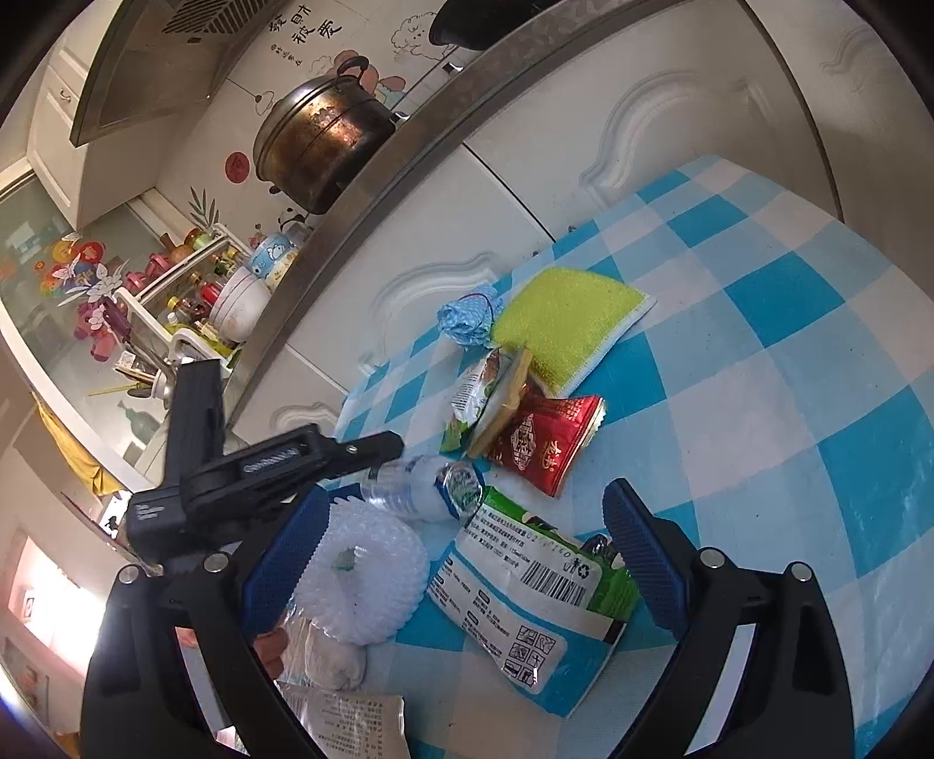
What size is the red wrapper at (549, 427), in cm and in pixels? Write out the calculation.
Real size ≈ 4.7 cm
Edges: (521, 475), (567, 398)
Size in pixels = √((567 - 521)² + (475 - 398)²) = 90 px
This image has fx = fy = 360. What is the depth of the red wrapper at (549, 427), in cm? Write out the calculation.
Depth = focal length × real size / size in pixels = 360 × 4.7 / 90 = 18.8 cm
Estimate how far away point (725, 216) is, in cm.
19.1
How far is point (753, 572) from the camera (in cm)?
5.7
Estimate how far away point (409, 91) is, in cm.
64.3
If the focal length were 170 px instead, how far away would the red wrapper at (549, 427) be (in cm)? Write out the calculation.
Depth = focal length × real size / size in pixels = 170 × 4.7 / 90 = 8.9 cm
